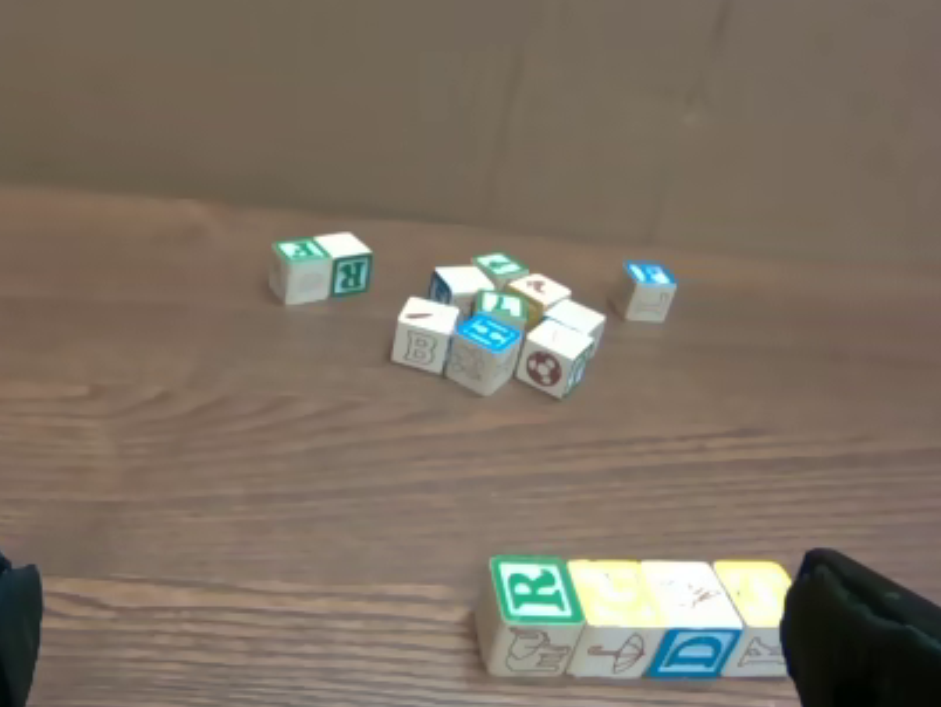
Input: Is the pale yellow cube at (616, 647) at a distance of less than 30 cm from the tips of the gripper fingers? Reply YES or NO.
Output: YES
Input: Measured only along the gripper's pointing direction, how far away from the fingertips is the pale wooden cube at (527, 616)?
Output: Close to 12.0 cm.
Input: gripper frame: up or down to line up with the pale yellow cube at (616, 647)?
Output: The gripper should go down.
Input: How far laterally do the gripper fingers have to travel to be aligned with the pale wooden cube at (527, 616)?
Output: Looks like 5.1 cm to the right.
